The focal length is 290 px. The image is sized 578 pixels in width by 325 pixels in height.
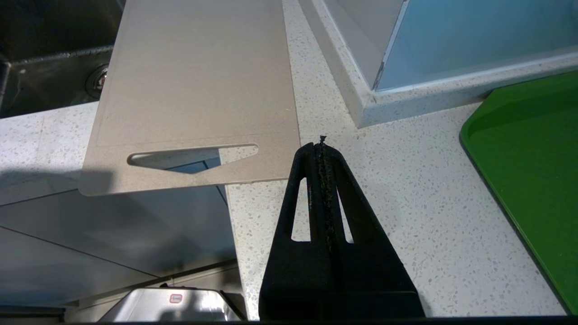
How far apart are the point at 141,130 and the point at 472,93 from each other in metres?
0.406

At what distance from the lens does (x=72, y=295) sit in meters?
0.879

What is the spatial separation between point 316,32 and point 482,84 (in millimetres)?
227

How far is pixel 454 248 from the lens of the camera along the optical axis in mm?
287

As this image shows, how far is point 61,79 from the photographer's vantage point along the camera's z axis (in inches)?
26.20

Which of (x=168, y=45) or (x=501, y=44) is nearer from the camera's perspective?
(x=501, y=44)

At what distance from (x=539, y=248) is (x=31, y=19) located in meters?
0.960

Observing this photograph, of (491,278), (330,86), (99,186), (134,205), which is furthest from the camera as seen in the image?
(134,205)

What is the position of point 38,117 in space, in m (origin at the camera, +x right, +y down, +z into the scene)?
(-0.319, -0.061, 0.362)

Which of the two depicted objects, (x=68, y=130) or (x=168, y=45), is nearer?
(x=68, y=130)

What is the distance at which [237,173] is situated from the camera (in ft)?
1.059

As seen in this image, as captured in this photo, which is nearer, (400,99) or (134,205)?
(400,99)

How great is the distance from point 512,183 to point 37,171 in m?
0.538

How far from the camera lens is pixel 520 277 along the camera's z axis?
27.3cm

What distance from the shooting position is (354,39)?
1.073 feet

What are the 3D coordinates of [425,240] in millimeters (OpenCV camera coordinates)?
(136, 76, 290)

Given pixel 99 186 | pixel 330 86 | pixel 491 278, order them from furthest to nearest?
pixel 330 86
pixel 99 186
pixel 491 278

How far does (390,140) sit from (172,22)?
36.7 cm

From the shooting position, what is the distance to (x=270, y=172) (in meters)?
0.323

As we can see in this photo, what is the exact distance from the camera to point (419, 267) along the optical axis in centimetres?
27.7

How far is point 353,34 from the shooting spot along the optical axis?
32.5 cm

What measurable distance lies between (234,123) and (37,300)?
36.33 inches

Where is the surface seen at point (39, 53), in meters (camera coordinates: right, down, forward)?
(-0.595, -0.267, 0.680)
